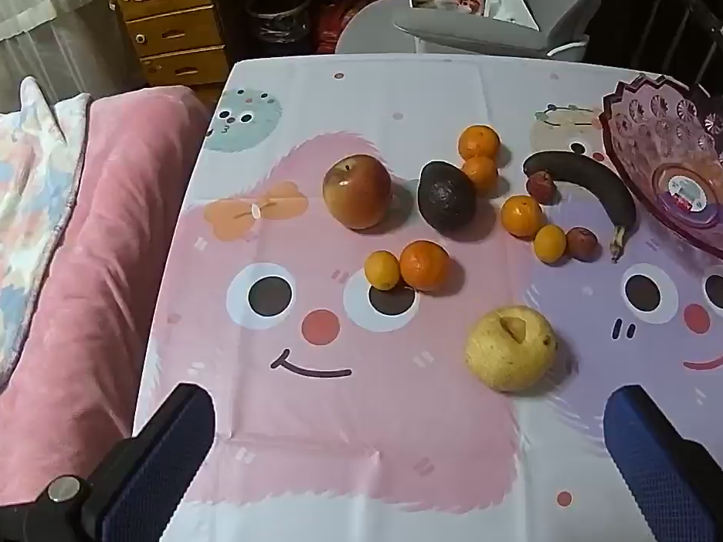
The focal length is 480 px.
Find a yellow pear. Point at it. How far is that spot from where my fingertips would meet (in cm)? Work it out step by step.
Where the fingertips would meet: at (403, 381), depth ≈ 13.1 cm
Yellow pear: at (511, 349), depth ≈ 34.2 cm
Ahead = object depth − fingertip depth = 34.2 − 13.1 = 21.1 cm
Right of the fingertips ≈ 8.0 cm
Down from the fingertips ≈ 3.4 cm
Distance = √(ahead² + right² + down²) = √(21.1² + 8.0² + 3.4²) = 22.8 cm
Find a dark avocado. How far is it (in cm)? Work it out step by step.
Position in the image: (446, 196)
Edge pixels: (447, 162), (447, 234)
Apparent span = 234 − 162 = 72 px
Real span ≈ 6.8 cm
Distance = focal length × real span / apparent span = 480 × 6.8 / 72 = 45.3 cm
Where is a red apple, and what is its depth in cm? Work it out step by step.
Position in the image: (357, 191)
Edge pixels: (342, 159), (376, 226)
Apparent span = √((376 − 342)² + (226 − 159)²) = 75 px
Real span ≈ 7.1 cm
Distance = focal length × real span / apparent span = 480 × 7.1 / 75 = 45.4 cm
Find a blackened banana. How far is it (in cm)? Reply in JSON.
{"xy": [588, 184], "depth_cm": 48.2}
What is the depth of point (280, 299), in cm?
42.2
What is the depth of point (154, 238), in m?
0.68
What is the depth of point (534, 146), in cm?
52.4
